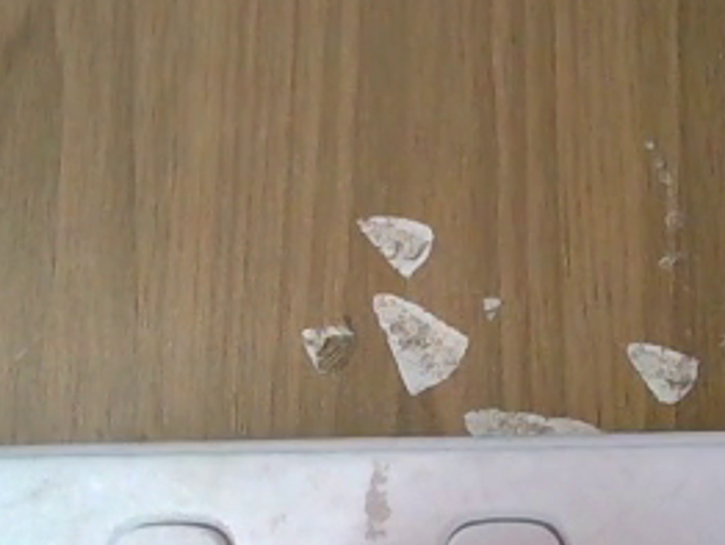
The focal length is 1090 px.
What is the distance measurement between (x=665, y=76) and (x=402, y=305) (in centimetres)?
5.7

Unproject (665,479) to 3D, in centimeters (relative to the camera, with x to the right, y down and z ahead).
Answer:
(3.7, 2.5, 12.9)

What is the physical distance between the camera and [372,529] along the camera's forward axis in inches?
5.24

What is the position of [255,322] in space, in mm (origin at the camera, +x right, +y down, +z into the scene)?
(-17, 8, 177)

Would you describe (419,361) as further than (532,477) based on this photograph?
Yes

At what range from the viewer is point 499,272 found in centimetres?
17.3

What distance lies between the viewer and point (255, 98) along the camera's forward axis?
0.19 m

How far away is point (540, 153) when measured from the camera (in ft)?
0.58

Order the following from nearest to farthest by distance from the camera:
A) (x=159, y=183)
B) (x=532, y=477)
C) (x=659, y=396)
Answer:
1. (x=532, y=477)
2. (x=659, y=396)
3. (x=159, y=183)

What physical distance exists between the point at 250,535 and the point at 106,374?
53 millimetres

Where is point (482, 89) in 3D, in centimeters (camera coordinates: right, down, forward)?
(2.0, -3.0, 18.3)

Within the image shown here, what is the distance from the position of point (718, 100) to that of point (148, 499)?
10.8 centimetres

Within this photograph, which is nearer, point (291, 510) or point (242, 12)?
point (291, 510)

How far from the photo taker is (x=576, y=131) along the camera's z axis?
0.18 metres

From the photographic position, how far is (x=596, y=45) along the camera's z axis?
18.2cm

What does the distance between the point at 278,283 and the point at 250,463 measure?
46 mm

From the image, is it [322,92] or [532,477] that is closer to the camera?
[532,477]

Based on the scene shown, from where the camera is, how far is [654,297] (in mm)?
167

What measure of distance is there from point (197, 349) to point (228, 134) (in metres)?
0.04

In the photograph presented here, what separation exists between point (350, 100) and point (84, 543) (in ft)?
0.28

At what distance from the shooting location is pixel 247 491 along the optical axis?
0.451 feet

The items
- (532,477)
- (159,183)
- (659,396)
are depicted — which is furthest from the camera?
(159,183)

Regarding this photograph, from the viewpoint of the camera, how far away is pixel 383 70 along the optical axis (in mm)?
187
